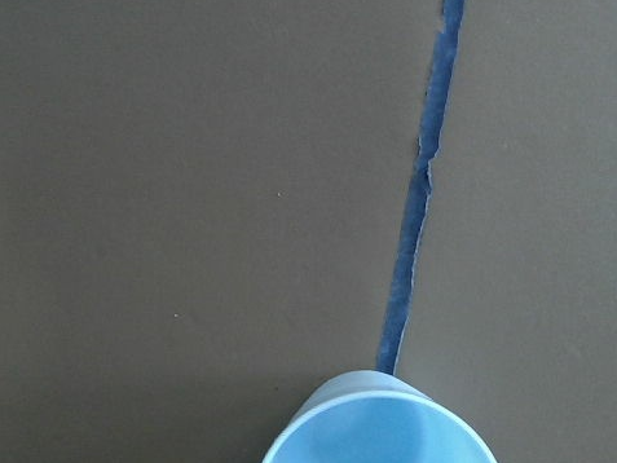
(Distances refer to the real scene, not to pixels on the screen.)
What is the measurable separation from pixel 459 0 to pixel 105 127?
0.535 feet

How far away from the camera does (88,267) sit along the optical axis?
0.869 feet

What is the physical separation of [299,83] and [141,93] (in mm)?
69

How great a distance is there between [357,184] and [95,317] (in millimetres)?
130

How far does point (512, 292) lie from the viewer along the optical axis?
10.13 inches

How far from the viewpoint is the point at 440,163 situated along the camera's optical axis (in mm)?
260

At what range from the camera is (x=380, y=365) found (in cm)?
25.9

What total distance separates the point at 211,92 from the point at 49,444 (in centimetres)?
17.2

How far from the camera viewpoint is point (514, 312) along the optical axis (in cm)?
25.7

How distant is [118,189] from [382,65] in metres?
0.127

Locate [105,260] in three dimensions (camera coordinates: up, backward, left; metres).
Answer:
(-0.013, -0.265, 0.090)

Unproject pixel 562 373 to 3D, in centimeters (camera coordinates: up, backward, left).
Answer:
(-6.1, -25.6, -11.0)

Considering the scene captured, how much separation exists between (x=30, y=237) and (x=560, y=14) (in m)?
0.250

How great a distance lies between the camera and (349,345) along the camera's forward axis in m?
0.259

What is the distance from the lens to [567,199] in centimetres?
25.7

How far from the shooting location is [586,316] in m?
0.256

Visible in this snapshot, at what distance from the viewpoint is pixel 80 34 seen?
0.877 ft

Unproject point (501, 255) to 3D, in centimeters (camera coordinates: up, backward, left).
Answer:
(-1.0, -25.8, -8.3)
